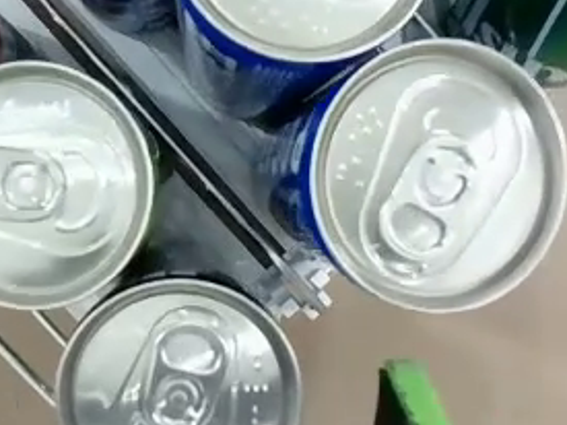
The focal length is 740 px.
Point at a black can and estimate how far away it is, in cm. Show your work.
Pixel: (176, 386)
Opposite edges: (58, 395), (299, 395)
Size in pixels = 299 - 58 = 241 px
True size ≈ 5.2 cm
Distance from the camera = focal length · true size / size in pixels = 740 · 5.2 / 241 = 16.0 cm
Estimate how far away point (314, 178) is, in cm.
13.5
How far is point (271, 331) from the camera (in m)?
0.152
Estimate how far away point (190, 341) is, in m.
0.152
